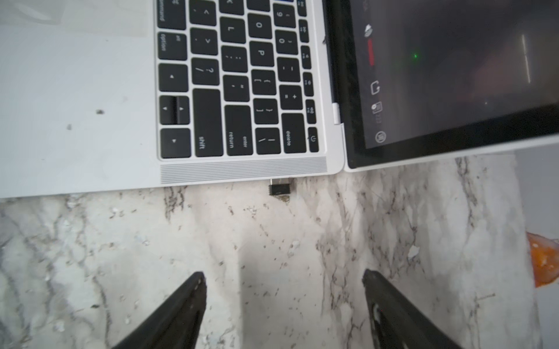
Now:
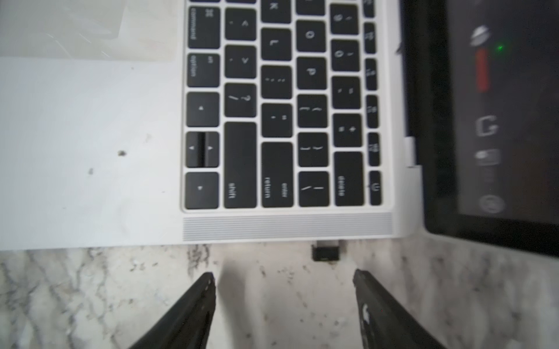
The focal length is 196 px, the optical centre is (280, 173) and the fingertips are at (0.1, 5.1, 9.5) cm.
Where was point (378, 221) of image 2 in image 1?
[317, 163]
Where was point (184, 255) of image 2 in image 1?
[161, 201]
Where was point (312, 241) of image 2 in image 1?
[268, 179]
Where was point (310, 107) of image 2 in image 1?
[262, 79]
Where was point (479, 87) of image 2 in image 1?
[370, 63]
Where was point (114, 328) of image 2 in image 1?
[96, 270]
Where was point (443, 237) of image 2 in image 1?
[359, 169]
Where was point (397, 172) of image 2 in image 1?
[328, 128]
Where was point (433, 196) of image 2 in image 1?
[351, 142]
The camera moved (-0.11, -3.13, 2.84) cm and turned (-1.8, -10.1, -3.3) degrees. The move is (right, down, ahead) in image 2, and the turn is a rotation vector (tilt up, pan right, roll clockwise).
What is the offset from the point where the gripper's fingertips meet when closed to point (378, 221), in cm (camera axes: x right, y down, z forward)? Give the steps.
In image 1: (317, 163)
Lens distortion: small
Corrected for the turn = (317, 163) rotated by (1.8, 10.1, 3.3) degrees = (355, 159)
Disparity in y = 159 - 221 = -62 px
Pixels from centre = 159 - 173 = -14 px
Depth = (focal length · move down - pixels from centre · move ahead) / disparity = (196 · (-3.13) - (-14) · 2.84) / (-62) = (-613.48 - (-39.76)) / (-62) = -573.72 / (-62) = 9.3 cm
Right of the camera ≈ 4.6 cm
Down from the camera ≈ 2.1 cm
From the fingertips = (right, down, depth) - fingertips = (4.6, 2.1, 9.3) - (0.1, 5.1, 9.5) = (4.5, -3.0, -0.2) cm
Between the fingers? no
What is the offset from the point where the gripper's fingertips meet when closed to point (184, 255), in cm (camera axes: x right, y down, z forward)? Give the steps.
In image 1: (161, 201)
Lens distortion: small
Corrected for the turn = (161, 201) rotated by (1.8, 10.1, 3.3) degrees = (203, 187)
Disparity in y = 187 - 255 = -68 px
Pixels from centre = 187 - 173 = 14 px
Depth = (focal length · move down - pixels from centre · move ahead) / disparity = (196 · (-3.13) - 14 · 2.84) / (-68) = (-613.48 - 39.76) / (-68) = -653.24 / (-68) = 9.6 cm
Right of the camera ≈ -4.7 cm
Down from the camera ≈ 3.8 cm
From the fingertips = (right, down, depth) - fingertips = (-4.7, 3.8, 9.6) - (0.1, 5.1, 9.5) = (-4.8, -1.3, 0.1) cm
Between the fingers? maybe
